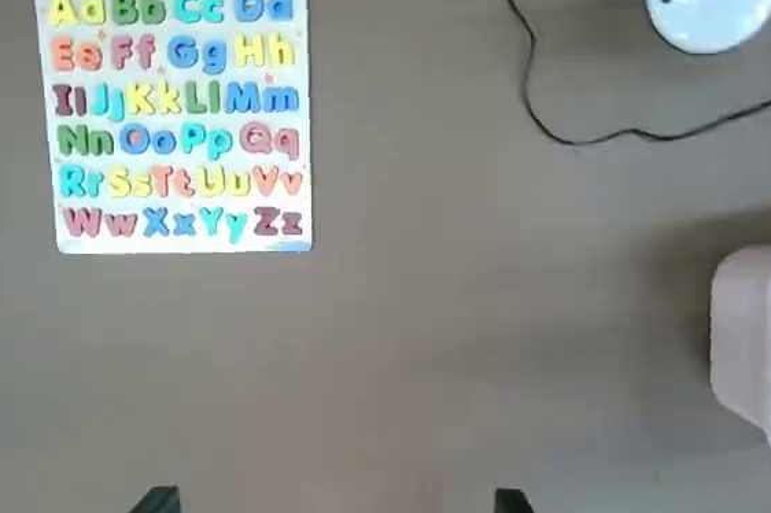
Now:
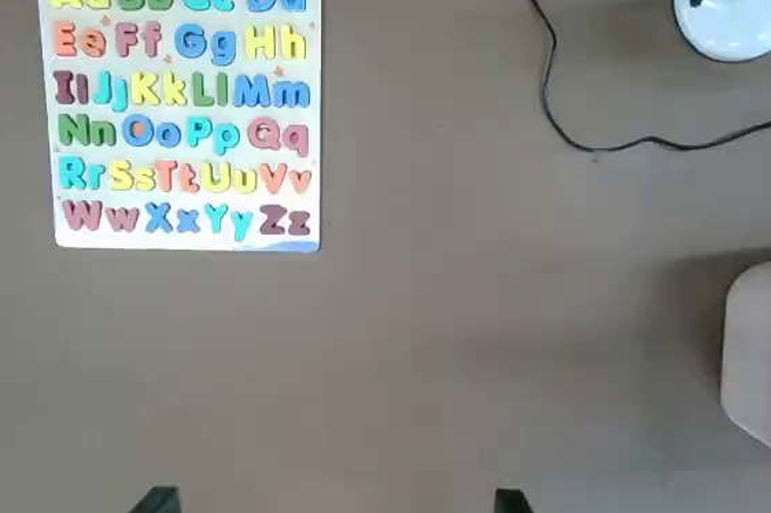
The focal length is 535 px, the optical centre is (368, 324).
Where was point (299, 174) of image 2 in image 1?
[291, 176]
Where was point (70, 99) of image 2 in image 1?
[69, 111]
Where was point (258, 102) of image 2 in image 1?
[249, 107]
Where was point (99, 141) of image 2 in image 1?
[97, 151]
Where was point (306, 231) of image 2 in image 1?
[299, 231]
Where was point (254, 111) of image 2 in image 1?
[245, 117]
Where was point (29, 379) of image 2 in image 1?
[34, 383]
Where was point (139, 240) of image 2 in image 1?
[137, 245]
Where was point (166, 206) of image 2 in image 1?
[163, 211]
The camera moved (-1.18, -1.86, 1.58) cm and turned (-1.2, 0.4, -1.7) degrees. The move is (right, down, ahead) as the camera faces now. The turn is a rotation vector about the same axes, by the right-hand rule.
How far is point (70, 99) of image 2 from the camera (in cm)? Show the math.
In image 1: (69, 111)
Lens distortion: small
Corrected for the turn = (69, 111) rotated by (1.2, -0.4, 1.7) degrees = (68, 88)
Shift in y = 88 − 99 = -11 px
Pixels from centre = 88 − 324 = -236 px
Depth = (focal length × move down − pixels from centre × move ahead) / shift = (535 × (-1.86) − (-236) × 1.58) / (-11) = (-995.1 − (-372.88)) / (-11) = -622.22 / (-11) = 56.6 cm
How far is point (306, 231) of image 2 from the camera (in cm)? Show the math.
In image 1: (299, 231)
Lens distortion: small
Corrected for the turn = (299, 231) rotated by (1.2, -0.4, 1.7) degrees = (298, 217)
Shift in y = 217 − 231 = -14 px
Pixels from centre = 217 − 324 = -107 px
Depth = (focal length × move down − pixels from centre × move ahead) / shift = (535 × (-1.86) − (-107) × 1.58) / (-14) = (-995.1 − (-169.06)) / (-14) = -826.04 / (-14) = 59.0 cm
